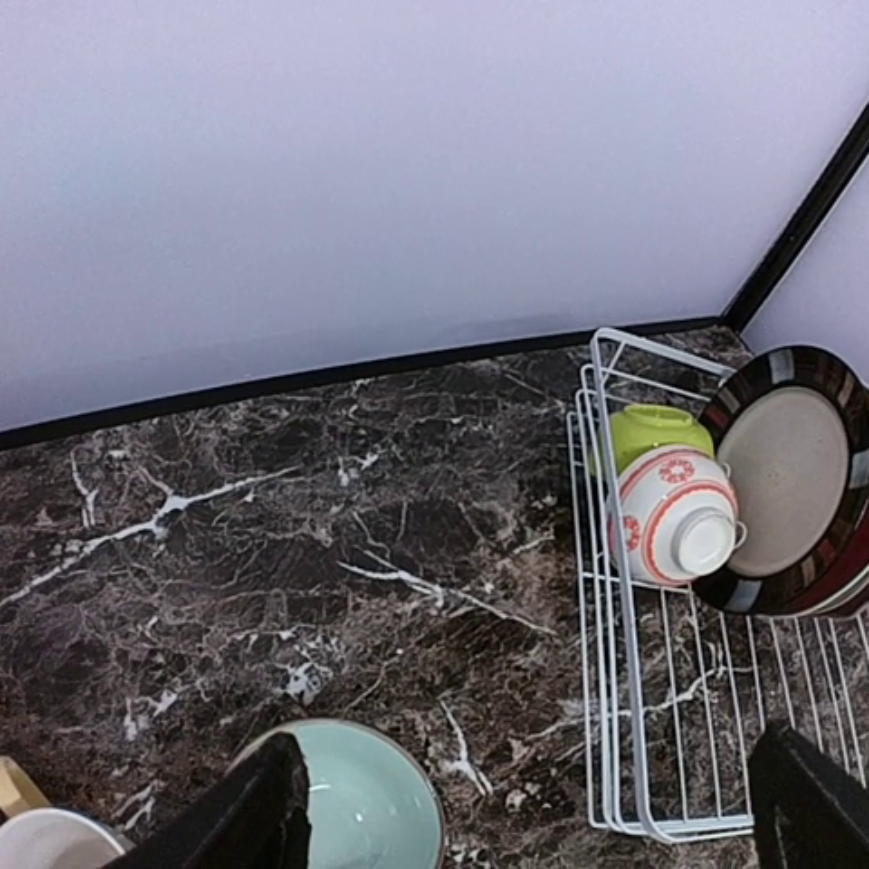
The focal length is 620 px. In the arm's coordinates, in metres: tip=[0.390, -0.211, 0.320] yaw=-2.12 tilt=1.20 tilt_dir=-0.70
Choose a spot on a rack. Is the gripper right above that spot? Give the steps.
Rack: pixel (687, 683)
Spot straight below the gripper: (347, 860)
Gap right in the picture ≈ 0.254 m
Gap up in the picture ≈ 0.148 m
Picture right, in the arm's axes = (cos(yaw), sin(yaw)) = (cos(-2.12), sin(-2.12)) = (-0.522, -0.853)
Picture up, in the arm's axes = (-sin(yaw), cos(yaw)) = (0.853, -0.522)
Move = gap right * picture right + gap up * picture up = 0.254 * (-0.522, -0.853) + 0.148 * (0.853, -0.522) = (-0.006, -0.294) m
Target = tip + move = (0.390, -0.211) + (-0.006, -0.294) = (0.384, -0.505) m
Length of the move = sqrt((-0.006)^2 + (-0.294)^2) = 0.294 m
Lined up (within 0.02 m)? 0.294 >= 0.02, so no
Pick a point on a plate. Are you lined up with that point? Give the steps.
Plate: pixel (788, 420)
Spot straight below the gripper: (347, 860)
Gap right in the picture ≈ 0.286 m
Gap up in the picture ≈ 0.309 m
Picture right, in the arm's axes = (cos(yaw), sin(yaw)) = (cos(-2.12), sin(-2.12)) = (-0.522, -0.853)
Picture up, in the arm's axes = (-sin(yaw), cos(yaw)) = (0.853, -0.522)
Move = gap right * picture right + gap up * picture up = 0.286 * (-0.522, -0.853) + 0.309 * (0.853, -0.522) = (0.114, -0.405) m
Target = tip + move = (0.390, -0.211) + (0.114, -0.405) = (0.504, -0.616) m
Length of the move = sqrt(0.114^2 + (-0.405)^2) = 0.421 m
Lined up (within 0.02 m)? 0.421 >= 0.02, so no
